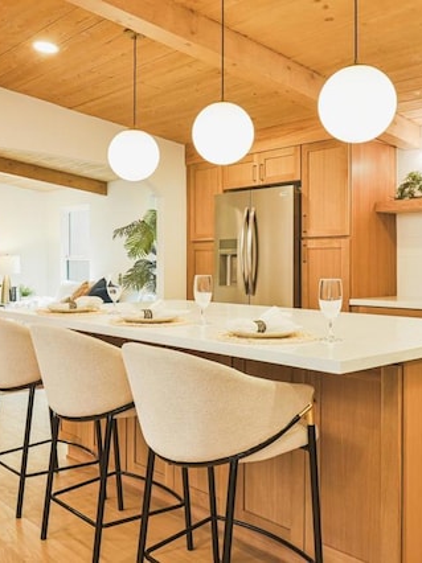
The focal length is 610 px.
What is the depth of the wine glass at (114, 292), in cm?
323.4
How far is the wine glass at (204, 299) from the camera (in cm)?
257.2
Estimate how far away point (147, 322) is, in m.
2.571
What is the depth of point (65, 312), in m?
3.057
